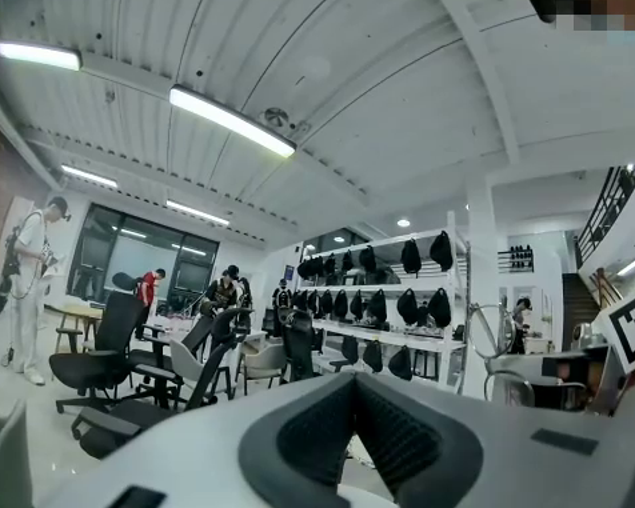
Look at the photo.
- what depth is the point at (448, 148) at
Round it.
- Approximately 1.7 m.
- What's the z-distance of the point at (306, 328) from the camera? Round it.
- The camera is 1.6 m from the point at (306, 328).
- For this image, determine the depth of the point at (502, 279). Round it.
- It's about 5.0 m away.
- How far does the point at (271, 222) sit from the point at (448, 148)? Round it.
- Around 3.3 m, point to point.
